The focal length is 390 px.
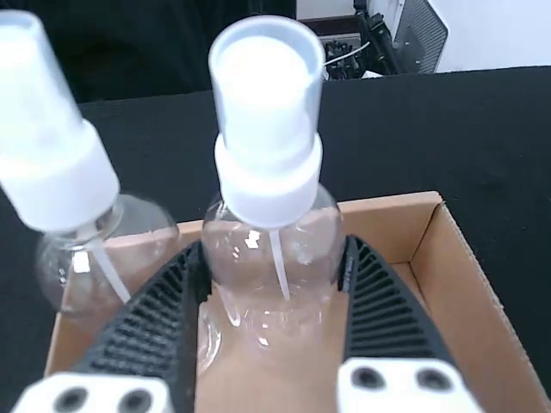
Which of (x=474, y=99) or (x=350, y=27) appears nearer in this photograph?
(x=474, y=99)

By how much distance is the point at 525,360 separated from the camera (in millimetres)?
126

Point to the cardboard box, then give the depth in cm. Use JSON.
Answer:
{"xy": [452, 259], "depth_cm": 16.4}

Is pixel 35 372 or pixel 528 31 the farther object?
pixel 528 31

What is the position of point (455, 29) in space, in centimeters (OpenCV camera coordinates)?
(39.6, -36.9, 83.8)

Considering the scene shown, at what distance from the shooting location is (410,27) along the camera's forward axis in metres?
1.078

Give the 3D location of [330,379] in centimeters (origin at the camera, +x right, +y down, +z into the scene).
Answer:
(2.6, 7.8, 17.3)

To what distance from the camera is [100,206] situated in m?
0.096

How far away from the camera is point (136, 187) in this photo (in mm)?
238

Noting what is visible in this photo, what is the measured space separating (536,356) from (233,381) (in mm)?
134

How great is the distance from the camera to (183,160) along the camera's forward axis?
247 mm

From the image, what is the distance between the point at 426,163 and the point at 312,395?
0.491 ft

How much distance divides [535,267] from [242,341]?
0.149 meters

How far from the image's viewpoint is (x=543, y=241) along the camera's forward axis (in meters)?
0.203

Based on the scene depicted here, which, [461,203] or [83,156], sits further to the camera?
[461,203]

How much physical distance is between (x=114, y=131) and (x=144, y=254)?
18.1 cm

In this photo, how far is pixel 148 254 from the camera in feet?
0.375

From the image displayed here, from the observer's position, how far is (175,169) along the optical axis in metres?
0.243
